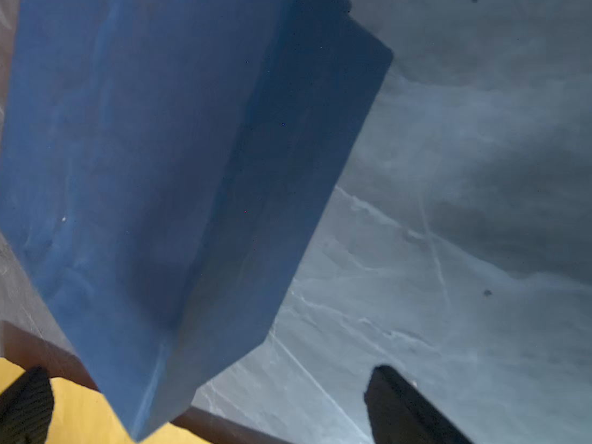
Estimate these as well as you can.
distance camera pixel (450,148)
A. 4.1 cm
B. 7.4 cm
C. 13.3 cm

C. 13.3 cm

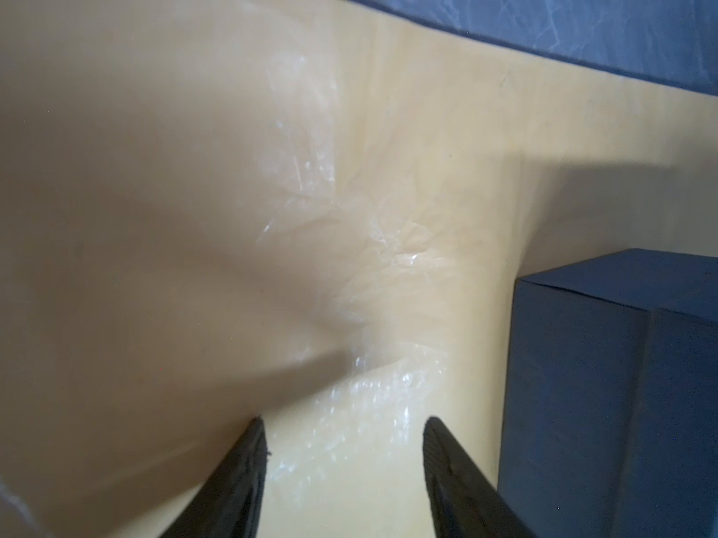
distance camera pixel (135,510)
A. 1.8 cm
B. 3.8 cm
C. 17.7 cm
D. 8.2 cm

D. 8.2 cm

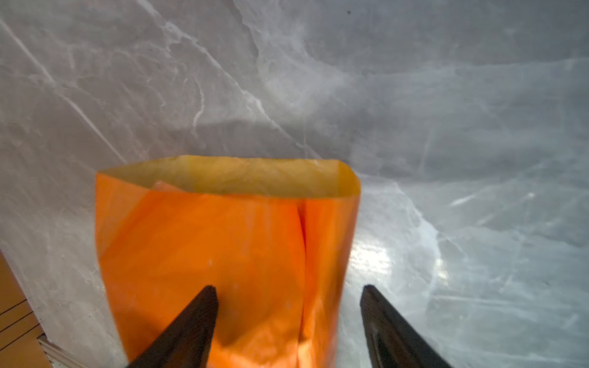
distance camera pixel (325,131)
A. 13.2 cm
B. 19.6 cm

A. 13.2 cm

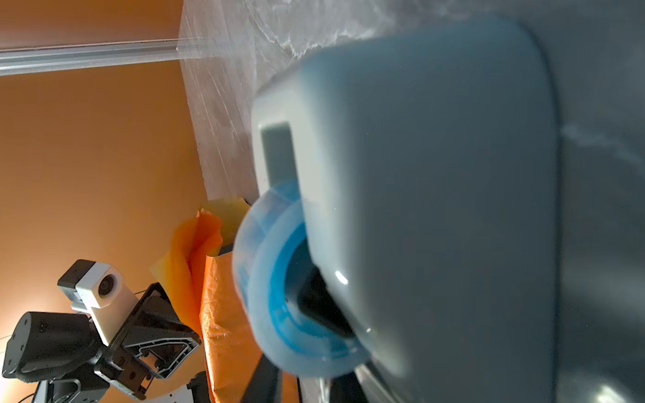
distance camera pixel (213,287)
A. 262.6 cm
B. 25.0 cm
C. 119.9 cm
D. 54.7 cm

B. 25.0 cm

